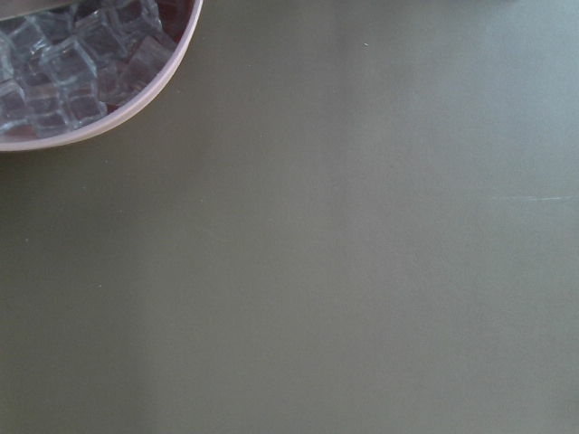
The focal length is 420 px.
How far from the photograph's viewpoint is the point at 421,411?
332 mm

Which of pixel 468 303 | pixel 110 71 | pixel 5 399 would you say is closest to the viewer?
pixel 110 71

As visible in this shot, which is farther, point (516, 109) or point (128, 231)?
point (516, 109)

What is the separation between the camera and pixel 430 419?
33.4cm

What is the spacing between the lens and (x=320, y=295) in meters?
0.319

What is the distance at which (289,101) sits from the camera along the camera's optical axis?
0.315 meters

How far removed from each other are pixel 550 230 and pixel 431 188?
11.3 centimetres

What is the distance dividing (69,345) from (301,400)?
0.563 feet

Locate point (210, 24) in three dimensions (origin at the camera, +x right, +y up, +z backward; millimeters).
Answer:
(-58, 139, -305)

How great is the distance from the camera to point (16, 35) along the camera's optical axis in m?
0.227

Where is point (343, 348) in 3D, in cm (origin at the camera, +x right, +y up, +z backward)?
(4.0, -10.2, -32.2)

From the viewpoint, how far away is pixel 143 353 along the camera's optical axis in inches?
11.73

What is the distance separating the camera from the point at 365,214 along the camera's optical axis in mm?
325

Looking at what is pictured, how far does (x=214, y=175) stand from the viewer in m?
0.306

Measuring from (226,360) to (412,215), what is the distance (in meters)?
0.180

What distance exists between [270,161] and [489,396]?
0.857 feet

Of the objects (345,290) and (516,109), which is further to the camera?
(516,109)

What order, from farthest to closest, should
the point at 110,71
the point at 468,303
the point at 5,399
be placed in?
the point at 468,303 > the point at 5,399 > the point at 110,71

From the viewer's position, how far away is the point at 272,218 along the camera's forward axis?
313mm

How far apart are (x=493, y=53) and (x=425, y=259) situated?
0.177m

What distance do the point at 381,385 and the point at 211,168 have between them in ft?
0.697

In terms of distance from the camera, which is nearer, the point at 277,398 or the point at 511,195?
the point at 277,398

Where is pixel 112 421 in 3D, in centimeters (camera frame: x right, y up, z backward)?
(-12.6, -14.6, -29.5)
